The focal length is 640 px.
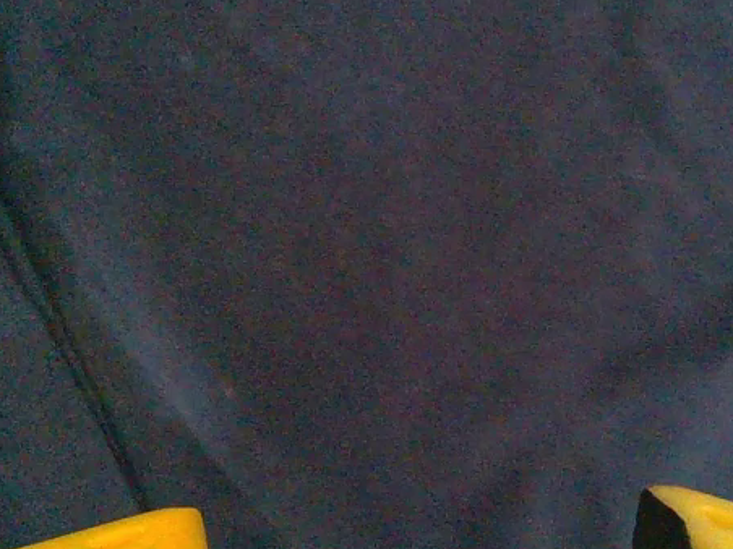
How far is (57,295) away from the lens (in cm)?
15.2

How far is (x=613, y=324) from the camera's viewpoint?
175mm

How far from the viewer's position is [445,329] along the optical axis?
16.7 centimetres

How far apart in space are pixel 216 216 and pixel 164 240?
1.3 cm

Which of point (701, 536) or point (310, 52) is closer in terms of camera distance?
point (701, 536)

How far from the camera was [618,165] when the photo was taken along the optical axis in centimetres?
16.5

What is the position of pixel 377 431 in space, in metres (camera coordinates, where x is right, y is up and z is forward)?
(0.003, -0.042, 0.170)

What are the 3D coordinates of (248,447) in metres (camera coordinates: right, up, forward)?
(-0.030, -0.045, 0.166)

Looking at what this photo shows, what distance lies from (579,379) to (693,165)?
6.7 cm

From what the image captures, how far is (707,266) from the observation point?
0.175 meters

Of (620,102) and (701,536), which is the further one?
(620,102)

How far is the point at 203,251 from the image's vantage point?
0.155 meters

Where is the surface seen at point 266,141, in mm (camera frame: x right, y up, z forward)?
(-23, 31, 152)

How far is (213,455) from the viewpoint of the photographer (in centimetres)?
16.5

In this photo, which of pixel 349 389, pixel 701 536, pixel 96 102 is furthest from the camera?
pixel 349 389

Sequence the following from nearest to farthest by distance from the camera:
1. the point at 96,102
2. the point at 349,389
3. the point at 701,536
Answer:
the point at 701,536
the point at 96,102
the point at 349,389

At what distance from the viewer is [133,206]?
150 millimetres

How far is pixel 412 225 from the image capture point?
0.161 metres

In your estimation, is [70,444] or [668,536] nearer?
[668,536]

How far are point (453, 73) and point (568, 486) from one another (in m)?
0.121

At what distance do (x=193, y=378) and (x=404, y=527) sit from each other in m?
0.072

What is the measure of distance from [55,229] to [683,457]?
0.603 ft
